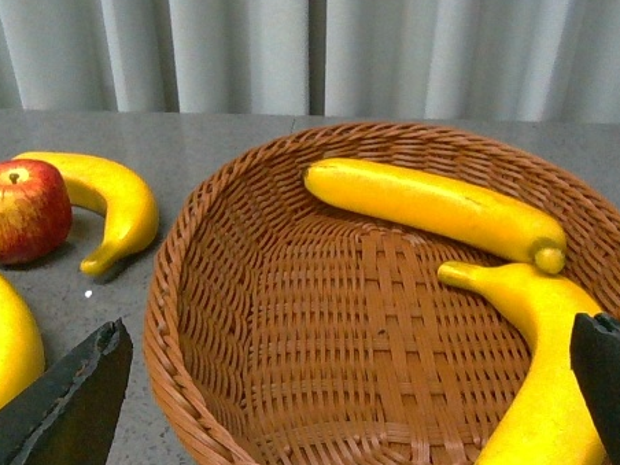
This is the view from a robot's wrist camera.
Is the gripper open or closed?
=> The gripper is open.
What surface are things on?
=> A grey speckled tabletop
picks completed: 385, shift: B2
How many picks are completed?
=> 385 picks
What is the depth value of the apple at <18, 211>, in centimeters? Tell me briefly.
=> About 35.7 cm.
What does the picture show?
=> A brown wicker basket with two yellow bananas in it sits on a grey surface, with a red apple and more yellow fruit to its left and dark gripper fingers at the edges.
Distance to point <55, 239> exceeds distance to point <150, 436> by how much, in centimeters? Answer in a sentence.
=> It's 11.6 cm deeper.
